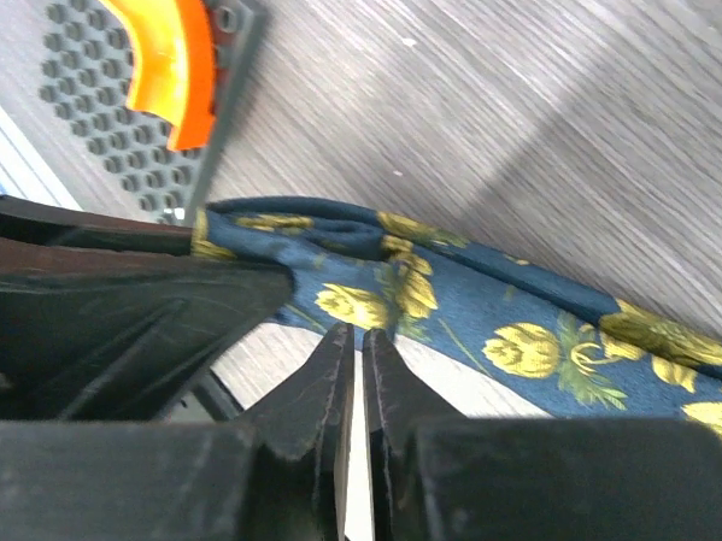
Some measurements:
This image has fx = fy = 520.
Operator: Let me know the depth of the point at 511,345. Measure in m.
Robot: 0.172
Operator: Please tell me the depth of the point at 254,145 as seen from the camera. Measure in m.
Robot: 0.233
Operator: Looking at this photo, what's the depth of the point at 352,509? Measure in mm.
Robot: 275
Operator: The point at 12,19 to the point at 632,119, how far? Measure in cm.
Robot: 35.1
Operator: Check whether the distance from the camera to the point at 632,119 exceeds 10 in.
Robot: no
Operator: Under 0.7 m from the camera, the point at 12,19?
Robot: yes
